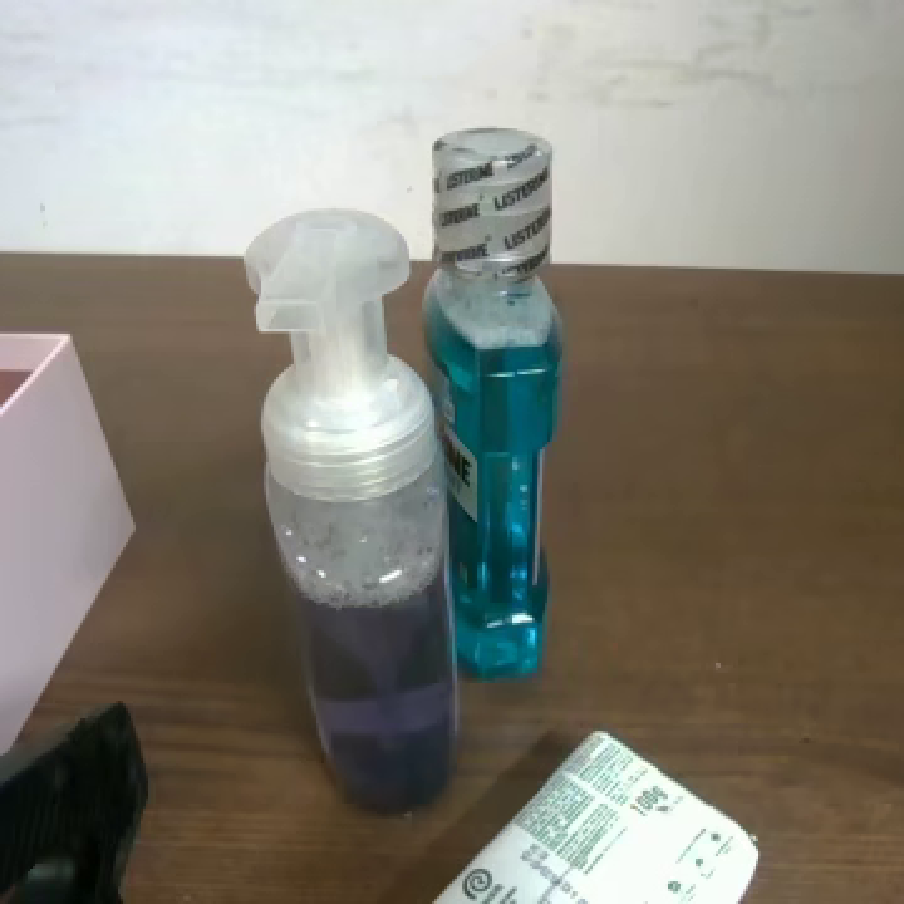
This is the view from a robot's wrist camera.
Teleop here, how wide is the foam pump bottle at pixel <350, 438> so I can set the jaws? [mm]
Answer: about 41 mm
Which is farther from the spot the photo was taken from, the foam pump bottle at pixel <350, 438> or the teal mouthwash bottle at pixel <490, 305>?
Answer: the teal mouthwash bottle
